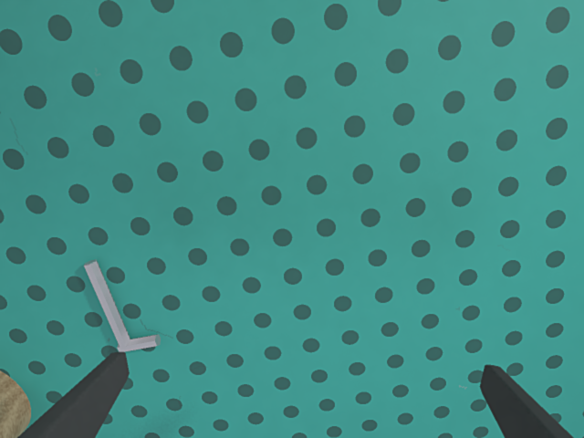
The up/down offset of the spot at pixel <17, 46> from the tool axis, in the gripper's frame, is 0.09 m up.
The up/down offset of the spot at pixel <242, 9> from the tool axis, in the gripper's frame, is 0.10 m up.
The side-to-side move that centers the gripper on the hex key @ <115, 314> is 0.09 m left.
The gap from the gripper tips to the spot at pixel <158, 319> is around 0.10 m.
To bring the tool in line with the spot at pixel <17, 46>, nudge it left.
